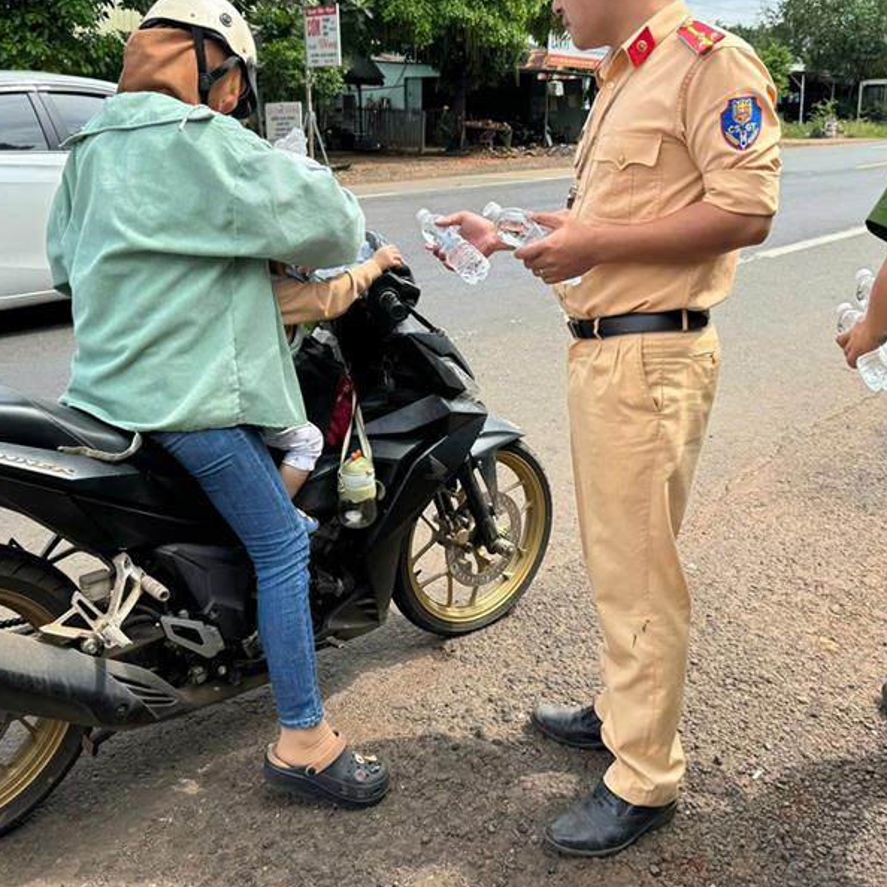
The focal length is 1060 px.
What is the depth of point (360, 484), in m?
2.666
